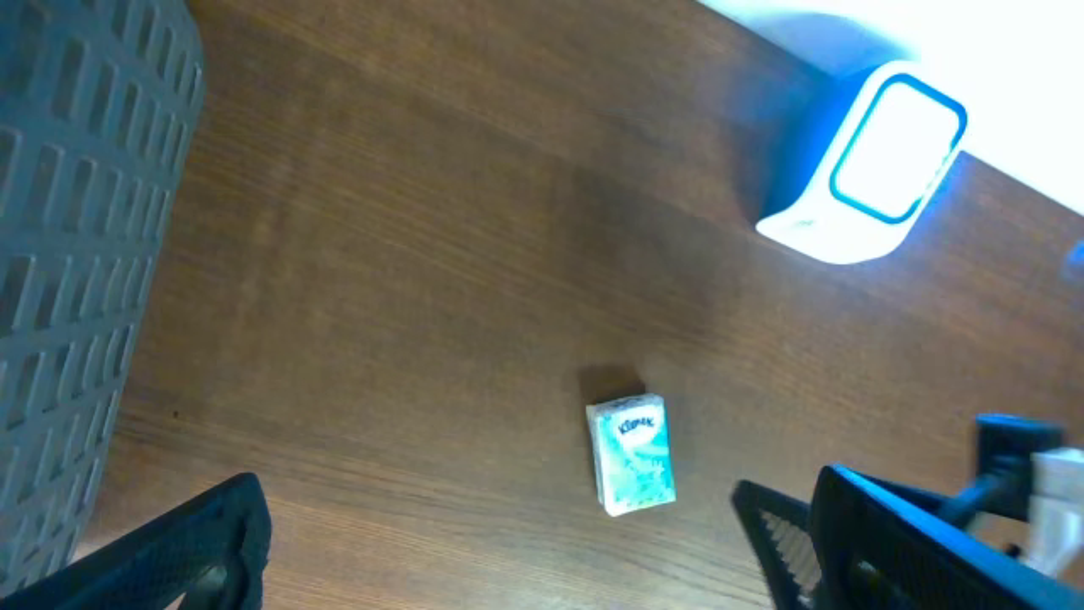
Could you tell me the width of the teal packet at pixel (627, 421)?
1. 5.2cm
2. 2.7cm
1.
